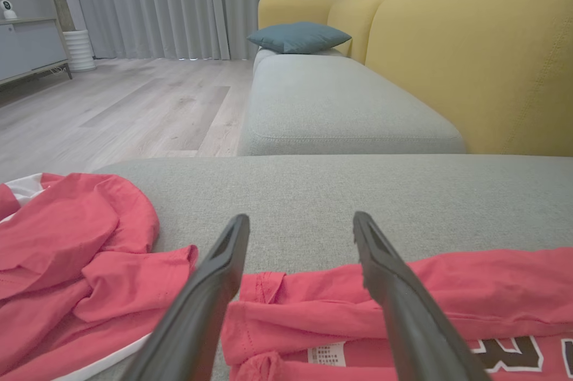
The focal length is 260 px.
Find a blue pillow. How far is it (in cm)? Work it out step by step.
Pixel: (300, 36)
Edges: (247, 38), (351, 38)
Size in the image = 351 - 247 = 104 px
Real size ≈ 66.0 cm
Distance = focal length · real size / size in the image = 260 · 66.0 / 104 = 165.0 cm
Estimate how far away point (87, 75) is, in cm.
243.6
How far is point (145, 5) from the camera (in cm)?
294.6
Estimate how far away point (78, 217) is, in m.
0.25
